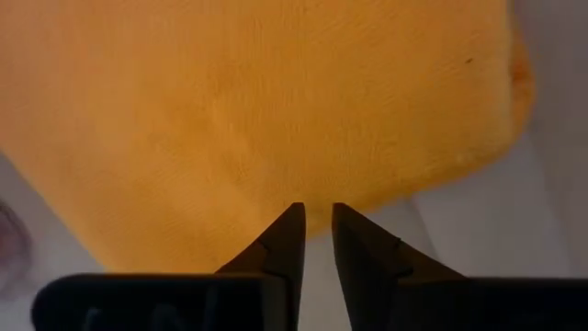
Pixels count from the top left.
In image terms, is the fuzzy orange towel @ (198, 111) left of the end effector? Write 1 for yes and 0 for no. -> 1
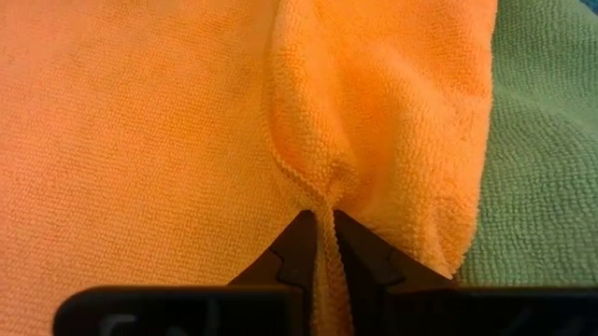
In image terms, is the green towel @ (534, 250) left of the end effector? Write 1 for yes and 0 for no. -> 0
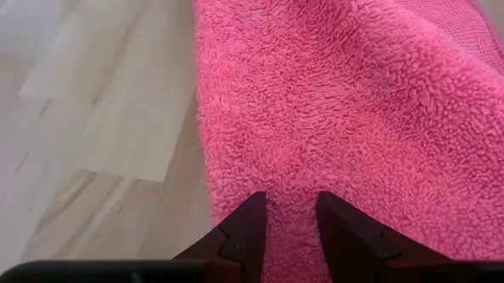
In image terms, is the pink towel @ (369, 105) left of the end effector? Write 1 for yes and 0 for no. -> 0
